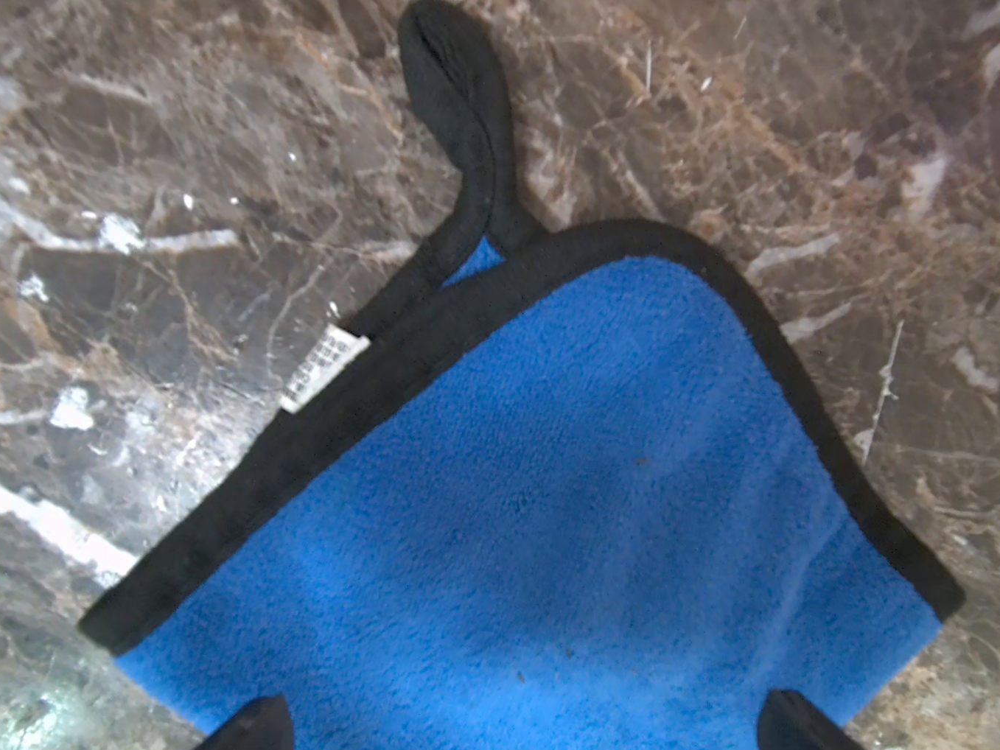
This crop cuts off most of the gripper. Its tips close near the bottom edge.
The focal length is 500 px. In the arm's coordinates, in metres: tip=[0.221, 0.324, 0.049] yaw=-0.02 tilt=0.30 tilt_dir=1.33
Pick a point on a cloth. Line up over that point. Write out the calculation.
Cloth: pixel (547, 536)
Where the gripper would land: (521, 646)
Gap right in the image ~ 0.006 m
Gap up in the image ~ 0.025 m
Image right, in the arm's axes = (cos(yaw), sin(yaw)) = (cos(-0.02), sin(-0.02)) = (1.000, -0.020)
Image up, in the arm's axes = (-sin(yaw), cos(yaw)) = (0.020, 1.000)
Move = gap right * image right + gap up * image up = 0.006 * (1.000, -0.020) + 0.025 * (0.020, 1.000) = (0.007, 0.025) m
Target = tip + move = (0.221, 0.324) + (0.007, 0.025) = (0.228, 0.349) m
Length of the move = sqrt(0.007**2 + 0.025**2) = 0.026 m
Lined up already (within 0.02 m)? 0.026 >= 0.02, so no
